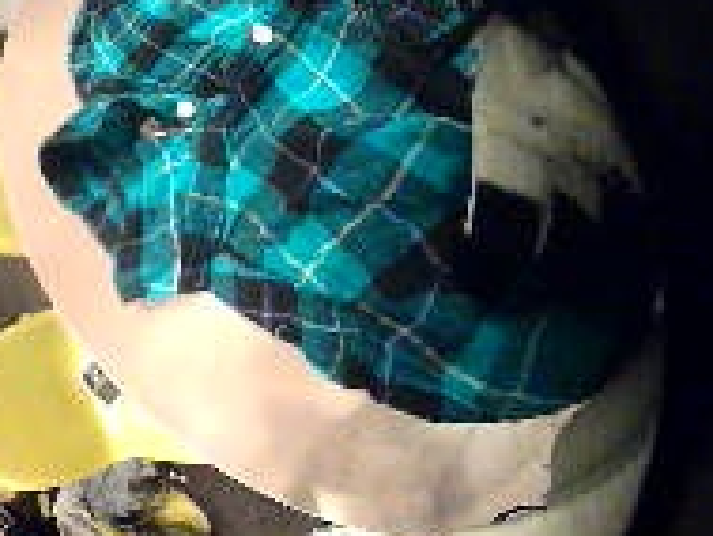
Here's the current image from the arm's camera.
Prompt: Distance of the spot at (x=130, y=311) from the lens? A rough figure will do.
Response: Approx. 17 cm

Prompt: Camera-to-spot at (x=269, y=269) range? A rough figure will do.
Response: Approx. 15 cm

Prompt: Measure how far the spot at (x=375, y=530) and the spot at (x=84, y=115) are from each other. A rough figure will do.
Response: Approx. 37 cm

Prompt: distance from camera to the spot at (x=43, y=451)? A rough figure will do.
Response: Approx. 28 cm

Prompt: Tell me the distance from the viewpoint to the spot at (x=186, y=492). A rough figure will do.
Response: Approx. 97 cm

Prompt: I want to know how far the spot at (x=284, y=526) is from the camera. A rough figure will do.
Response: Approx. 101 cm

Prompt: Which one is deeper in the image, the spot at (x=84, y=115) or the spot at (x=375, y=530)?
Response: The spot at (x=375, y=530)

